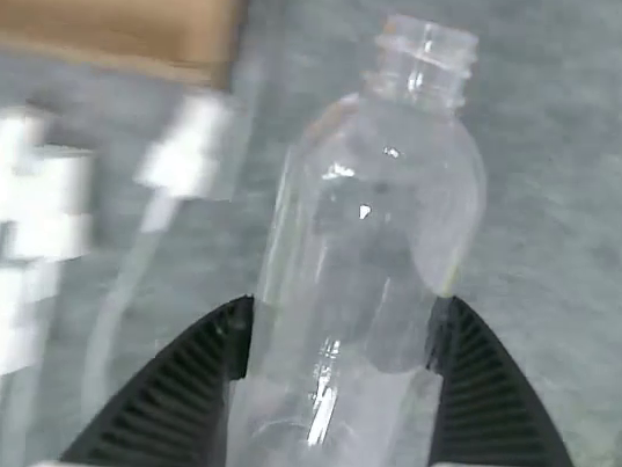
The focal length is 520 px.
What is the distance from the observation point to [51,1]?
8.16 inches

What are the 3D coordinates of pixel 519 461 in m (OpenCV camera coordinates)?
(0.033, 0.036, 0.082)

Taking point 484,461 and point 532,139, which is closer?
point 484,461

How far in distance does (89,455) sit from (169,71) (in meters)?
0.16

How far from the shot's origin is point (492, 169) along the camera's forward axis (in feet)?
0.77

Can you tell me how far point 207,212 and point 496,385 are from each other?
0.15 metres

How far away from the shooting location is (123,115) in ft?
0.71

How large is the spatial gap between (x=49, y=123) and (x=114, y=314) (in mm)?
82

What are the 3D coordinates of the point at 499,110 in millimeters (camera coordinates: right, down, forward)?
(84, -55, 230)

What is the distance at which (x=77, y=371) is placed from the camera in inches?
9.08

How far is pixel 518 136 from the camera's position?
9.15 inches

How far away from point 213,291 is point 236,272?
0.042 ft

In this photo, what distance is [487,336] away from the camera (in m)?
0.11

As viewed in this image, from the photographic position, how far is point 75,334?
22.8cm

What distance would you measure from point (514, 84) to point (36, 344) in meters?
0.23

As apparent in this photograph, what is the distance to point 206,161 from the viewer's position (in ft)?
0.71

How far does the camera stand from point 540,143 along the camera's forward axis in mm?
234

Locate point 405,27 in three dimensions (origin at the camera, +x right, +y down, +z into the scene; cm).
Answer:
(4.0, -8.7, 22.0)

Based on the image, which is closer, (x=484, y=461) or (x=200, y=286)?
(x=484, y=461)
